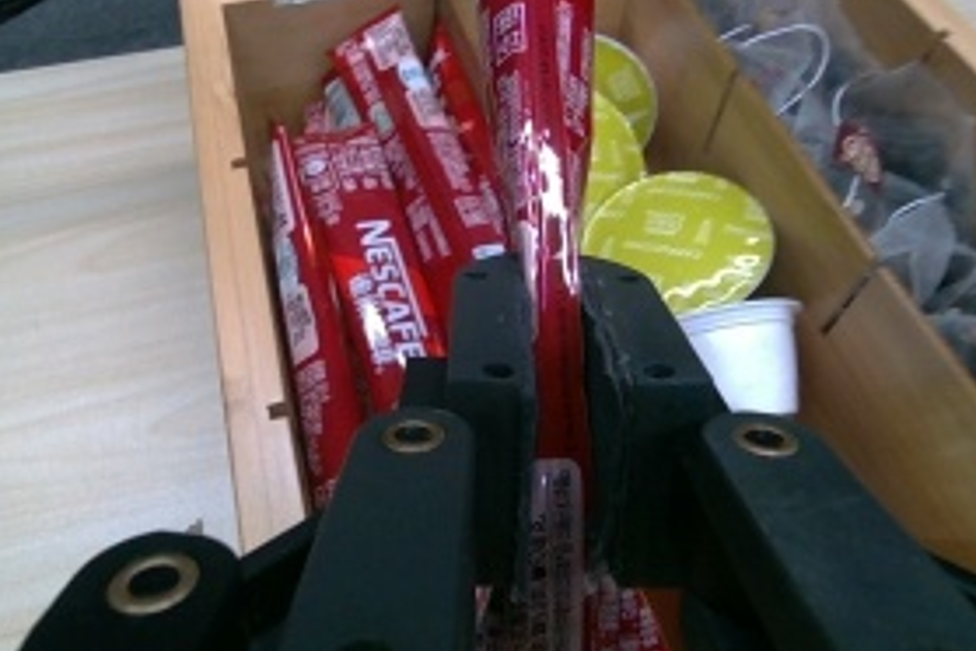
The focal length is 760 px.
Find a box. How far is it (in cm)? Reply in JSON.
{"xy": [918, 432], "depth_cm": 17.4}
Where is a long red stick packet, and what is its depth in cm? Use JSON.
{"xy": [327, 386], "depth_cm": 16.3}
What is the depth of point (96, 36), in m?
1.31
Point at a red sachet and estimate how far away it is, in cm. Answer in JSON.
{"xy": [386, 302], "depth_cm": 17.5}
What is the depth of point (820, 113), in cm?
21.8
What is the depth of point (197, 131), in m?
0.20
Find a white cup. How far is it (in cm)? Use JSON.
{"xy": [743, 341], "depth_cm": 18.8}
